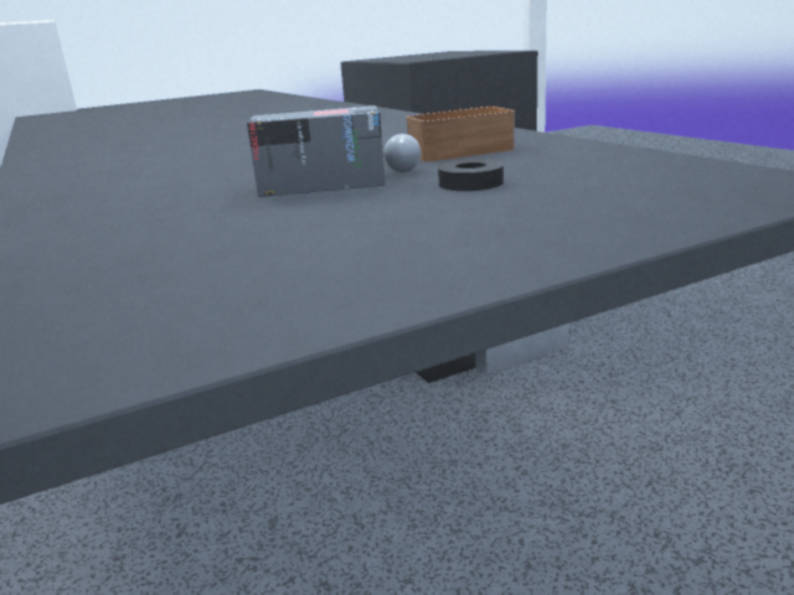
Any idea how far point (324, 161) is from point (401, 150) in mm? about 97 mm
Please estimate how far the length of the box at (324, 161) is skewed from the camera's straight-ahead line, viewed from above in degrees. about 86 degrees
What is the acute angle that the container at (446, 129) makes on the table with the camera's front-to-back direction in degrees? about 72 degrees
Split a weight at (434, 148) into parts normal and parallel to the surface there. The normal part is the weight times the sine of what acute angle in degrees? about 0 degrees
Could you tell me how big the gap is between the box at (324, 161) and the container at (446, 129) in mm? about 79 mm
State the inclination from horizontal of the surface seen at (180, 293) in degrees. about 0 degrees
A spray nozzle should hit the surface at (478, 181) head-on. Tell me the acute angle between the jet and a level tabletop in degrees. about 0 degrees
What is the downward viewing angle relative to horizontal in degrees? about 22 degrees
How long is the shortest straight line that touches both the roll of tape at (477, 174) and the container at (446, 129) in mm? about 104 mm
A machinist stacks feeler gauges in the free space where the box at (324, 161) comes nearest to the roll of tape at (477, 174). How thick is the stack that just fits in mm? about 58 mm
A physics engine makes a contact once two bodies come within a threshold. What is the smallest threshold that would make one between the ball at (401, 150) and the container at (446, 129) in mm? about 36 mm
